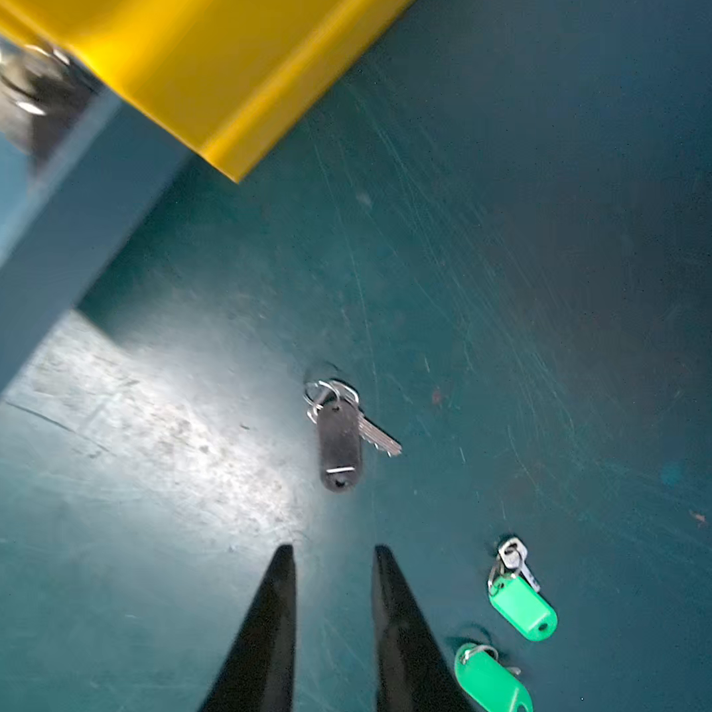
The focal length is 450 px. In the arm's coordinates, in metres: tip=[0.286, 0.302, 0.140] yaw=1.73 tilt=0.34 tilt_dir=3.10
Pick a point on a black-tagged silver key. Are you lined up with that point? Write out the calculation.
Black-tagged silver key: at (339, 414)
Going straight down, the gripper lands at: (304, 400)
Error right in the image ~ 0.018 m
Error up in the image ~ -0.007 m
Image right, in the arm's axes = (cos(yaw), sin(yaw)) = (cos(1.73), sin(1.73)) = (-0.159, 0.987)
Image up, in the arm's axes = (-sin(yaw), cos(yaw)) = (-0.987, -0.159)
Move = error right * image right + error up * image up = 0.018 * (-0.159, 0.987) + (-0.007) * (-0.987, -0.159) = (0.004, 0.019) m
Target = tip + move = (0.286, 0.302) + (0.004, 0.019) = (0.290, 0.321) m
Distance to move = sqrt(0.004**2 + 0.019**2) = 0.019 m
Lined up (within 0.02 m)? 0.019 < 0.02, so yes
